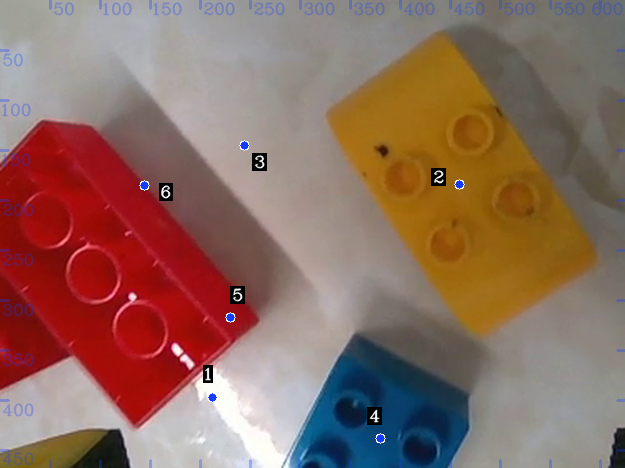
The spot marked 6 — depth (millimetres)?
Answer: Somewhere near 161 millimetres.
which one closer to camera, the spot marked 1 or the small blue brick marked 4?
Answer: The small blue brick marked 4 is closest.
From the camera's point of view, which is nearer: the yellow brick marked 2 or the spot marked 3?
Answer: Should be the yellow brick marked 2.
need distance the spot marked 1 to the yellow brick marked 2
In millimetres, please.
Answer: Approximately 84 millimetres.
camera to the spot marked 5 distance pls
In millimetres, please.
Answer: Roughly 148 millimetres.
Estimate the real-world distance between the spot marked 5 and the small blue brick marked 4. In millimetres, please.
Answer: approx 42 millimetres
